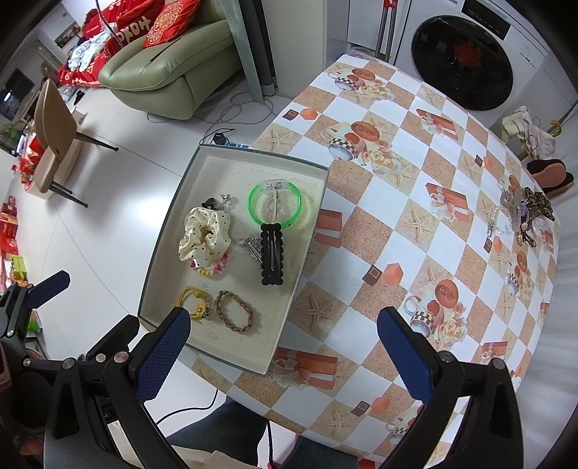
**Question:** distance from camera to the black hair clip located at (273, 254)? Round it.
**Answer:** Somewhere near 29 cm.

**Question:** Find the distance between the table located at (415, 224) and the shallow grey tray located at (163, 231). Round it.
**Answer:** Best guess: 38 cm.

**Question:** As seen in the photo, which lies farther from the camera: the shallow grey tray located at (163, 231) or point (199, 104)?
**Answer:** Point (199, 104) sits farther back.

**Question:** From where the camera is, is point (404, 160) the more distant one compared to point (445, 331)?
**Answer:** Yep.

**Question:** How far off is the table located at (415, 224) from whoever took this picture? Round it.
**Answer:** Depth: 30 cm.

